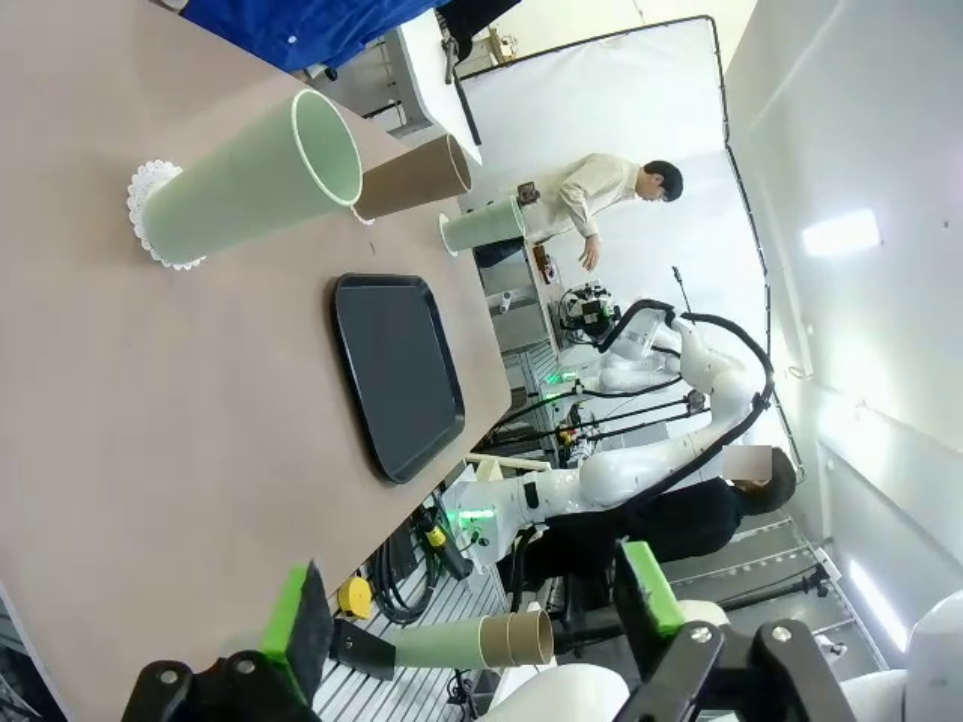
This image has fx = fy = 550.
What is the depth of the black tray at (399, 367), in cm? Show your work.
Real span ~ 27.2 cm
Endpoints: (373, 276), (427, 461)
Span in pixels = sqrt((427 - 373)**2 + (461 - 276)**2) = 193 px
Depth = focal length * real span / span in pixels = 550 * 27.2 / 193 = 77.5 cm
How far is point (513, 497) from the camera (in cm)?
114.3
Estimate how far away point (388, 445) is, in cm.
68.2
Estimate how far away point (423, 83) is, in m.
1.59
